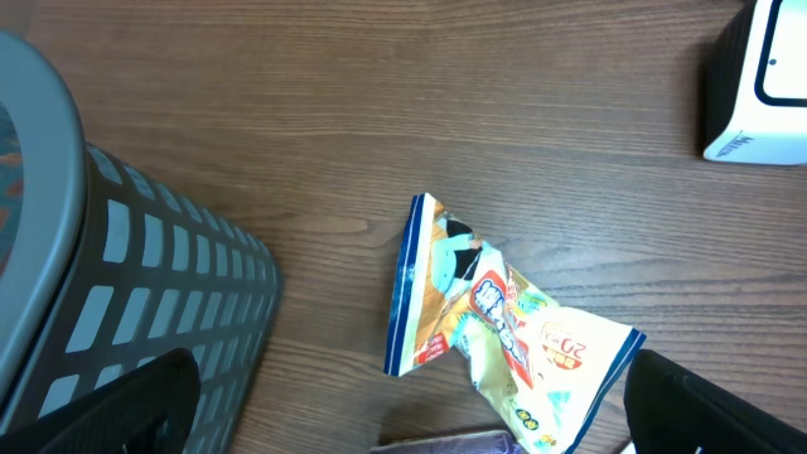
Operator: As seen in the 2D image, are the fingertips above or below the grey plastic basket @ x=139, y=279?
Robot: The fingertips appear below the grey plastic basket @ x=139, y=279 in the 2D image.
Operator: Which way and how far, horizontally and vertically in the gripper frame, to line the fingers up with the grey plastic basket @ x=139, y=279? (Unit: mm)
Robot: To line the gripper up with the grey plastic basket @ x=139, y=279 in its own frame, it should move 120 millimeters to the left and 30 millimeters down.
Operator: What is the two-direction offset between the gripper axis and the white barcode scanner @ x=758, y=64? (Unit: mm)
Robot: Move 259 millimeters to the right and 49 millimeters up.
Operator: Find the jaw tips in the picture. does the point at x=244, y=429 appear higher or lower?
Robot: The point at x=244, y=429 is lower in the picture.
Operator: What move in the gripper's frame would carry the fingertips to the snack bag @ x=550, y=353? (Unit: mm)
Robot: Measured from the fingertips in the gripper's frame, the snack bag @ x=550, y=353 lies 112 millimeters to the right, 154 millimeters down and 170 millimeters forward.
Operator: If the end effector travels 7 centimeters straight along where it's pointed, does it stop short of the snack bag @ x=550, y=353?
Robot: Yes
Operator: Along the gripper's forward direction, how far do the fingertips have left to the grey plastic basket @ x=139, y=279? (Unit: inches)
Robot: Approximately 3.3 inches.
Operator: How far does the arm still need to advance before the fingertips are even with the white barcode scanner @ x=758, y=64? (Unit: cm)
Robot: It's 25.0 centimeters.
